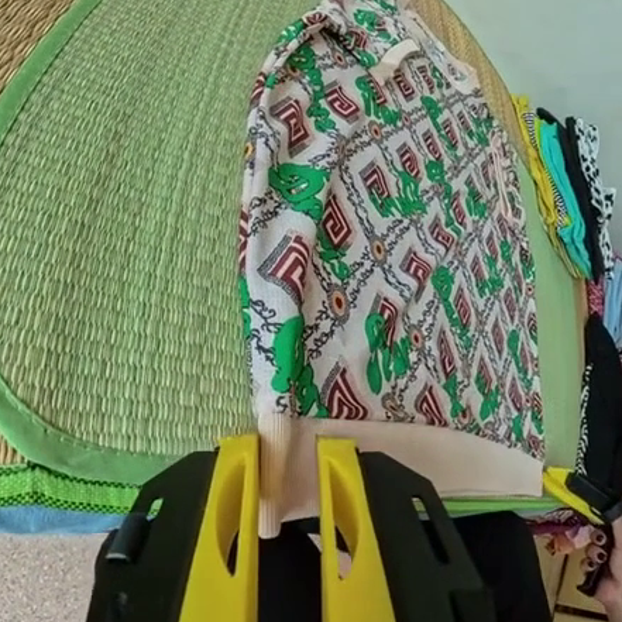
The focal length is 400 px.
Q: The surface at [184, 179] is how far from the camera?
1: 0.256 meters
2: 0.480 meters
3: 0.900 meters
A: 1
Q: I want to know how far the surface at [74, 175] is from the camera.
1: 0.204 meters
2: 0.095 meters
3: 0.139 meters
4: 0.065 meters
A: 1
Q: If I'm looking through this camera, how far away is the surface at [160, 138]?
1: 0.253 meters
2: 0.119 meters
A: 1
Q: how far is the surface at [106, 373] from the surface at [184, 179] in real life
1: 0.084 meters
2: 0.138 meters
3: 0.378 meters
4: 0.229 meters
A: 2
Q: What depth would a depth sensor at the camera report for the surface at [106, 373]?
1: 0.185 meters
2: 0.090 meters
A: 1
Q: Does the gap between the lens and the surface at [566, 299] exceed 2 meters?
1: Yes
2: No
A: 2
